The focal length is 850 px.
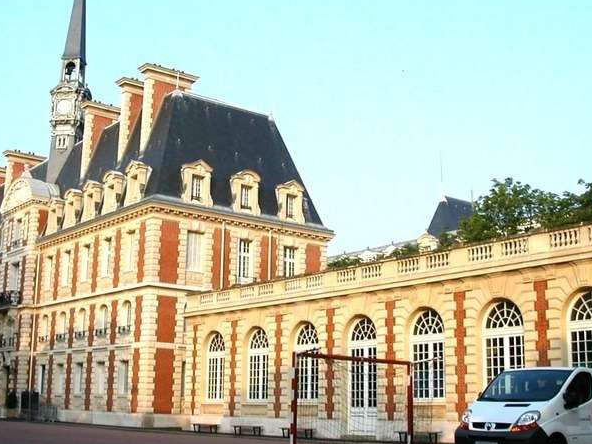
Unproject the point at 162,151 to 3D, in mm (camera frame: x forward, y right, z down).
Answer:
(43183, -6828, -3605)

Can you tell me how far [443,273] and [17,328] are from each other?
33.6m

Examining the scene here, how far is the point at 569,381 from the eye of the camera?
52.7 ft

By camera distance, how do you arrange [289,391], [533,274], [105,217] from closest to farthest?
1. [533,274]
2. [289,391]
3. [105,217]

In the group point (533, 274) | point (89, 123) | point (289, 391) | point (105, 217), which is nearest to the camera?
point (533, 274)

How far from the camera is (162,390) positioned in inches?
1567

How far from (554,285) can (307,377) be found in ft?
39.1

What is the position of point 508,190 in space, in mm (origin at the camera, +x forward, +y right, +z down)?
(45596, 11380, -1690)

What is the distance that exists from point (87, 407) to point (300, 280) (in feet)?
56.0

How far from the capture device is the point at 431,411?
2747 cm

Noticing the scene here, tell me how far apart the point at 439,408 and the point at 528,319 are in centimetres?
457

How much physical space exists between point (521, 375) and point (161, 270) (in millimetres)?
25964

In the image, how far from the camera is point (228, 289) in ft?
122

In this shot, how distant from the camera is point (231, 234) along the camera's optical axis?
4340cm

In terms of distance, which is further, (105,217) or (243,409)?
(105,217)

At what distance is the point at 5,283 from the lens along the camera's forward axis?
55171 millimetres

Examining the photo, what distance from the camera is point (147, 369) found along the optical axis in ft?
129

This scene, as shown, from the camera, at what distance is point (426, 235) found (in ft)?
221

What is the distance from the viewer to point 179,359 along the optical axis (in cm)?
4054

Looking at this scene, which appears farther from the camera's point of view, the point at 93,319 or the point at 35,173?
the point at 35,173

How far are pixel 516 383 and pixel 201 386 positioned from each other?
2378 cm

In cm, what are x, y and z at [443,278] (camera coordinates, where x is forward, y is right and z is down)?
(2723, 472, 181)
